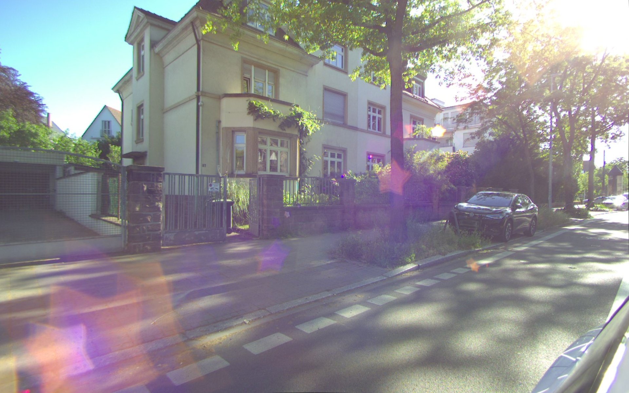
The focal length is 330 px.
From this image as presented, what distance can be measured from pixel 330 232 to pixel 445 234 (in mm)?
3500

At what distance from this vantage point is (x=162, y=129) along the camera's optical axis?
1621 centimetres

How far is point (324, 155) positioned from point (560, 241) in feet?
36.5

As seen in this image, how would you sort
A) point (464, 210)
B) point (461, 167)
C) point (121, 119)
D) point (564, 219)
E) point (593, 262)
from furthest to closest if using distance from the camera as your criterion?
1. point (461, 167)
2. point (121, 119)
3. point (564, 219)
4. point (464, 210)
5. point (593, 262)

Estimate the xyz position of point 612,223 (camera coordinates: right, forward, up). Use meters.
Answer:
(15.86, 17.05, -1.56)

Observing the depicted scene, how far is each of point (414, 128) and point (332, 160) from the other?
700 centimetres

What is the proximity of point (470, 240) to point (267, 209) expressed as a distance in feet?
19.0

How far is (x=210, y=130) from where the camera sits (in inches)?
526

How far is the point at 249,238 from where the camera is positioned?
30.2 ft

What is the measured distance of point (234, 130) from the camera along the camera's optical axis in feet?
44.2

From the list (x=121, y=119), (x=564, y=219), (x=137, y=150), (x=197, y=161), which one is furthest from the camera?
(x=121, y=119)

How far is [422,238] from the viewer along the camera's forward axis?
8178mm

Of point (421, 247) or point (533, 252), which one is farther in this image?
point (533, 252)

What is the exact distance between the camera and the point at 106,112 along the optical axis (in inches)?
2090

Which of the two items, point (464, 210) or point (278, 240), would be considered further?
point (464, 210)

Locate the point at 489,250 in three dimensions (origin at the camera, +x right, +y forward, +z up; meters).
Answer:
(4.91, 8.89, -1.52)

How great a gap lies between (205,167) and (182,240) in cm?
599

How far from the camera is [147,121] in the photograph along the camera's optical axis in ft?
52.1

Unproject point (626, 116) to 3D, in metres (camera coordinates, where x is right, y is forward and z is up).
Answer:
(28.64, 29.47, 6.64)

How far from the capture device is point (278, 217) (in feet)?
31.1

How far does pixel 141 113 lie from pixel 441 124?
3615cm

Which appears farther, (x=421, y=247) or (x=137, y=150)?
(x=137, y=150)

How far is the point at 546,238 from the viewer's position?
1134cm
